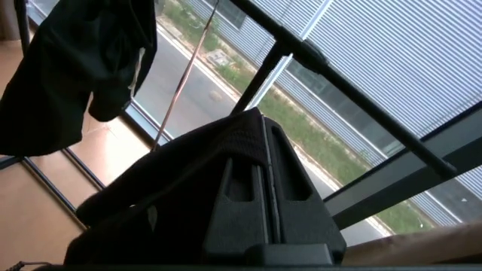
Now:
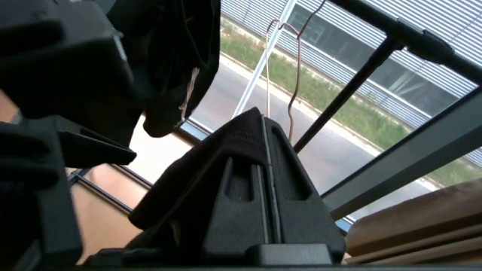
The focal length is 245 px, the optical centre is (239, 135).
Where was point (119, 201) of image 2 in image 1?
[58, 190]
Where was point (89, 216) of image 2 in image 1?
[19, 198]
